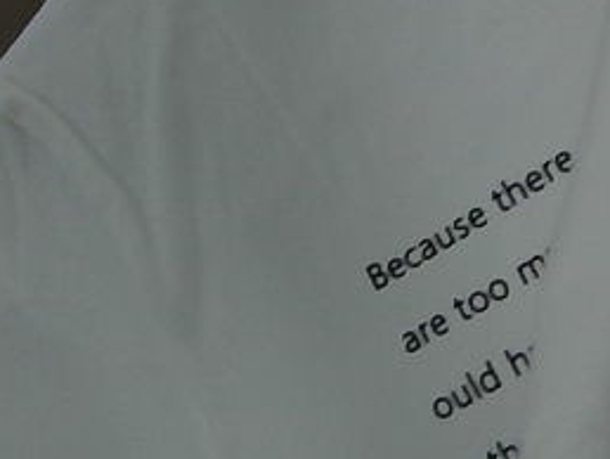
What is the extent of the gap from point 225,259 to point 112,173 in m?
0.06

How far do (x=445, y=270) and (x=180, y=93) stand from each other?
0.389 ft

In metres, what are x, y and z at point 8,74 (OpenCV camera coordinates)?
(-0.114, -0.060, 0.434)

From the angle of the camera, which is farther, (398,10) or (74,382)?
(74,382)

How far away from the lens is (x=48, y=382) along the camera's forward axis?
1.392ft

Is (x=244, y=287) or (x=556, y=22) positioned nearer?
(x=556, y=22)

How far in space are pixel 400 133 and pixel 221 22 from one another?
81mm

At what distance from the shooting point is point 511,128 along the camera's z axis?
34.0 cm

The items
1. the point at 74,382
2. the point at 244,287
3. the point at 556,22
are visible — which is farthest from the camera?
the point at 74,382

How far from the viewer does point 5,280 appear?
434 millimetres

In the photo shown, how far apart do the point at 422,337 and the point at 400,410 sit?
0.02m

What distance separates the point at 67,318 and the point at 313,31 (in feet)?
0.46

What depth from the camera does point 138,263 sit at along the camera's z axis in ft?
1.33

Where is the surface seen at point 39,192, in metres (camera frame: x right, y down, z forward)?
(-0.099, -0.015, 0.427)

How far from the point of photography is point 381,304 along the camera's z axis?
361 mm

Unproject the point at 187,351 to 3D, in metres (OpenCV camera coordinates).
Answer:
(-0.040, 0.042, 0.397)

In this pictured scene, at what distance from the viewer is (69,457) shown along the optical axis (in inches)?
16.52

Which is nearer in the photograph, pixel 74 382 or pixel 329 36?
pixel 329 36

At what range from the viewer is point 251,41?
1.260ft

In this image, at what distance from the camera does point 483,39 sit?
344 millimetres

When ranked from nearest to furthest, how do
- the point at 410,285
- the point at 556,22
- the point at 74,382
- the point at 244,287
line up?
the point at 556,22, the point at 410,285, the point at 244,287, the point at 74,382

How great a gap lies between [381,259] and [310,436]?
64mm

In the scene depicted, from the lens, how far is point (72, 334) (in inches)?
16.50
